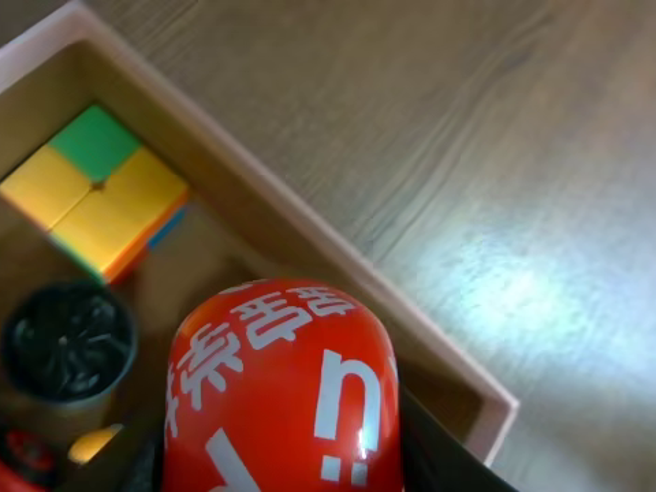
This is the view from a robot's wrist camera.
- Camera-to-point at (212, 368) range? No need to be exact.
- Somewhere near 7 centimetres.
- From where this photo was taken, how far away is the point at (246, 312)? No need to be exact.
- The camera is 8 centimetres from the point at (246, 312).
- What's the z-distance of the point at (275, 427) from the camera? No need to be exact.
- Close to 6 centimetres.
